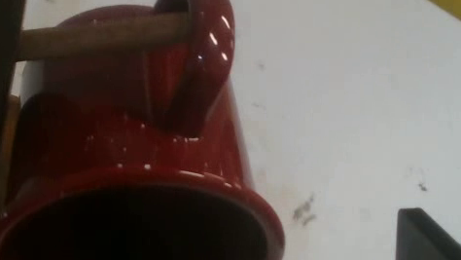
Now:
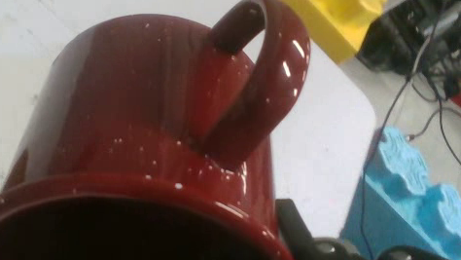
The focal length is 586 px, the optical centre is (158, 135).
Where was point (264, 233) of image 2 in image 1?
moved
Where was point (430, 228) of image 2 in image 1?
out of view
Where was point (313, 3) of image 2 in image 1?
out of view
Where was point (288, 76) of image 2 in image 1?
moved
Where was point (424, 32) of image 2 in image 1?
out of view
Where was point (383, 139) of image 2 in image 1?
out of view
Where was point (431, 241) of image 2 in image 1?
out of view
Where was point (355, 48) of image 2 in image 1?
out of view
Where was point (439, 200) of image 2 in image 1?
out of view
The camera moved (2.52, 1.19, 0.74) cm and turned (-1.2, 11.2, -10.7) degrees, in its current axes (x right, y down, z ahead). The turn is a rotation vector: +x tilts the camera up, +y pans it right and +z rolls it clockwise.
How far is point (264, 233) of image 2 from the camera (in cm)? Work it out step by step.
Same point in image 1: it moved, so can't triangulate
Depth ≈ 13.0 cm
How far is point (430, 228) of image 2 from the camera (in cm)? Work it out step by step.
Same point in image 1: out of view, so can't triangulate
Depth ≈ 101.8 cm
